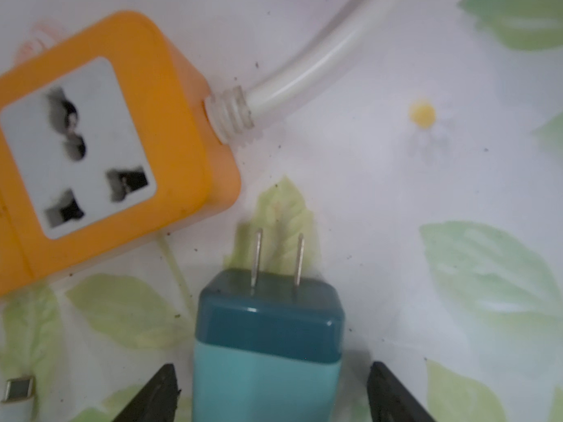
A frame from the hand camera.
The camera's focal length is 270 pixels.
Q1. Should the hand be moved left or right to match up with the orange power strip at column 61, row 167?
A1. left

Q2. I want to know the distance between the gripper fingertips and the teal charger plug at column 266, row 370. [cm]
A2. 2.1 centimeters

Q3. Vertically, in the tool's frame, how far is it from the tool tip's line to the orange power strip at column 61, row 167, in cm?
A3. up 6.9 centimeters

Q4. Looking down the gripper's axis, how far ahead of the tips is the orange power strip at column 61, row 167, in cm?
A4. 0.7 centimeters

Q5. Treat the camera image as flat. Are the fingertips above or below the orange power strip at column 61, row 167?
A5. below

